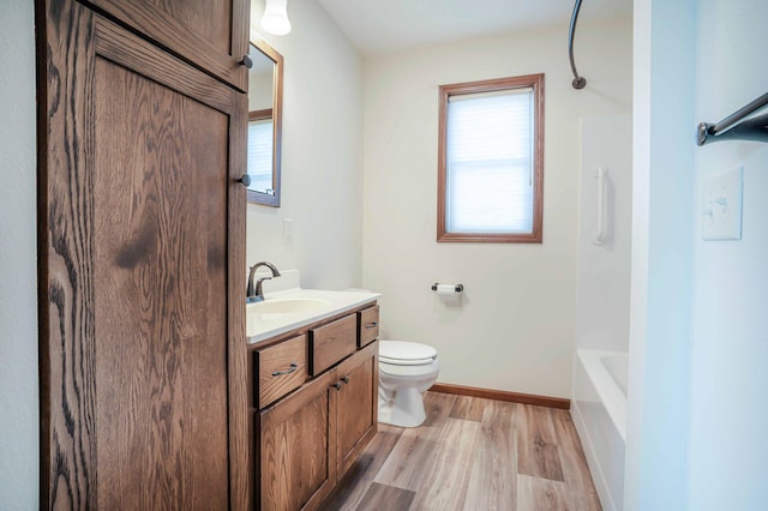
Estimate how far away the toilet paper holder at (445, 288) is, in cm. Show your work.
Opposite edges: (430, 287), (463, 289)
Real size ≈ 23.8 cm
Size in pixels = √((463 − 430)² + (289 − 287)²) = 33 px
Focal length ≈ 370 px
Depth = focal length × real size / size in pixels = 370 × 23.8 / 33 = 266.8 cm
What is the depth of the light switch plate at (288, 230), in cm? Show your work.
Opposite edges: (288, 218), (288, 242)
Real size ≈ 12.8 cm
Size in pixels = 242 − 218 = 24 px
Depth = focal length × real size / size in pixels = 370 × 12.8 / 24 = 197.3 cm
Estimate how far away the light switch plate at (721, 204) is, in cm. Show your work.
Opposite edges: (722, 172), (721, 240)
Real size ≈ 13.8 cm
Size in pixels = √((722 − 721)² + (240 − 172)²) = 68 px
Depth = focal length × real size / size in pixels = 370 × 13.8 / 68 = 75.1 cm
